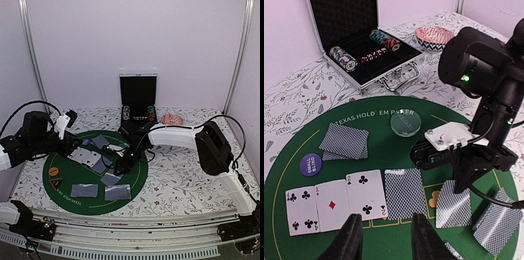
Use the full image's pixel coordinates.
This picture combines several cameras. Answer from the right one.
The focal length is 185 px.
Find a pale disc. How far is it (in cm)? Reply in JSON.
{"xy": [405, 122], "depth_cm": 36.2}
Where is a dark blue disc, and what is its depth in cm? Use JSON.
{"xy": [311, 164], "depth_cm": 32.3}
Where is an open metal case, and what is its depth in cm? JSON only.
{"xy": [364, 48], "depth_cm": 50.6}
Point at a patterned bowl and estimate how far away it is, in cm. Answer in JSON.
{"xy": [434, 37], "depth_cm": 52.0}
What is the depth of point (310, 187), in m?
0.299
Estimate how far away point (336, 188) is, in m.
0.296
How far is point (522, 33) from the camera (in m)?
0.155
